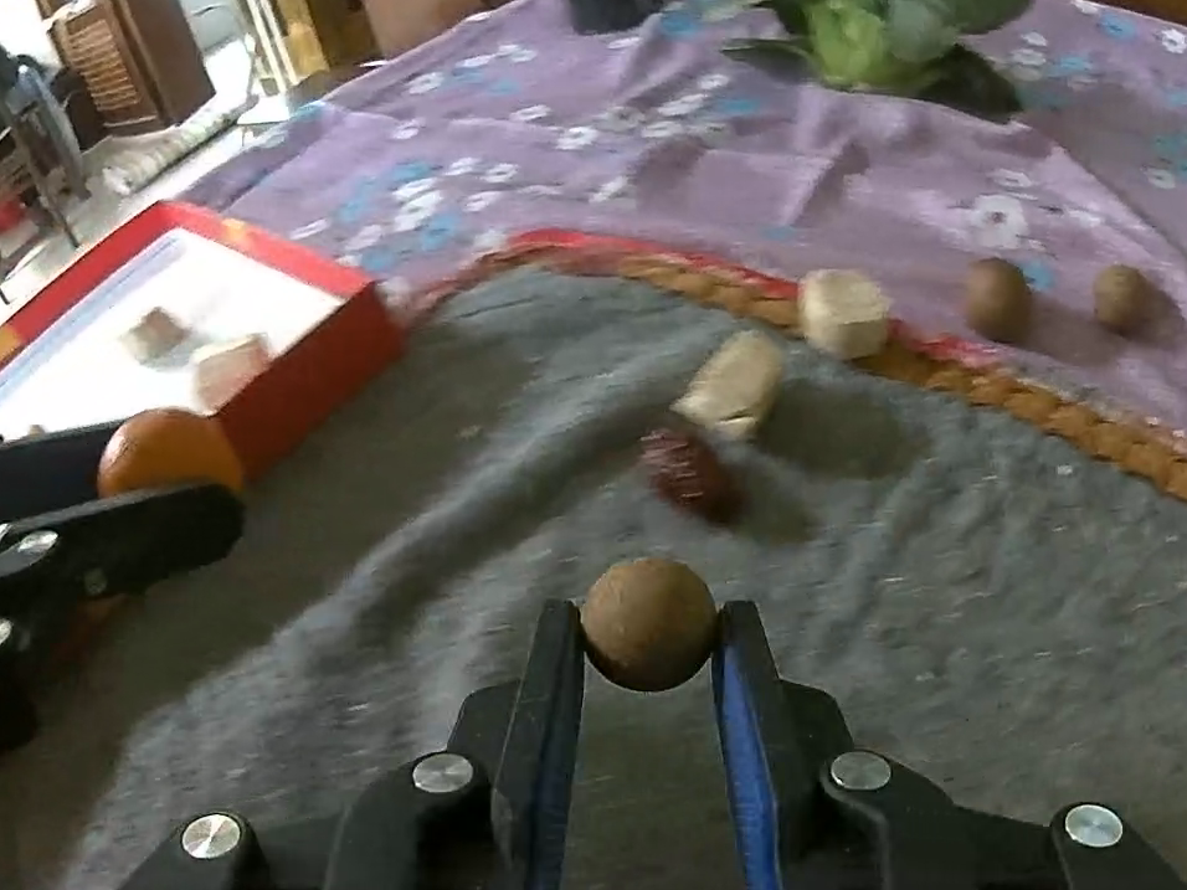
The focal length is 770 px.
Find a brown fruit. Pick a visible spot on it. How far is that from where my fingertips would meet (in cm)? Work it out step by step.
Where the fingertips would meet: at (640, 645), depth ≈ 12.9 cm
Brown fruit: at (648, 638), depth ≈ 10.8 cm
Forward = object depth − fingertip depth = 10.8 − 12.9 = -2.1 cm
Right of the fingertips ≈ 0.1 cm
Down from the fingertips ≈ -0.7 cm
Distance = √(forward² + right² + down²) = √((-2.1)² + 0.1² + (-0.7)²) = 2.2 cm
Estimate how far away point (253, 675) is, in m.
0.182
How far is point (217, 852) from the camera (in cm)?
5.8
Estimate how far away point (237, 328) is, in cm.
29.9
